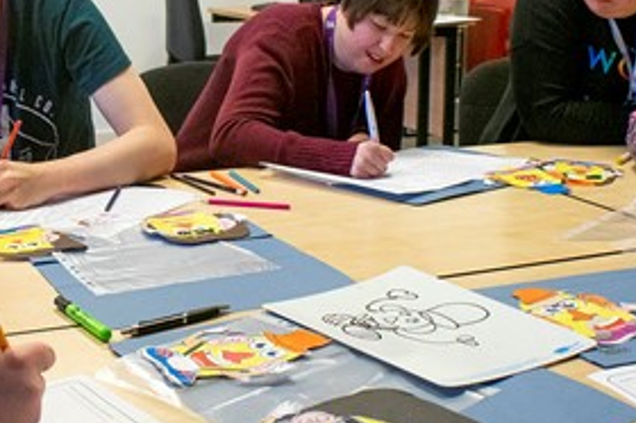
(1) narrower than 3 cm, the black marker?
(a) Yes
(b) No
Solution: (a)
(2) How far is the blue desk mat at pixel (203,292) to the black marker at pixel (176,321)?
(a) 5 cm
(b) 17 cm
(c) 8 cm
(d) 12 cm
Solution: (d)
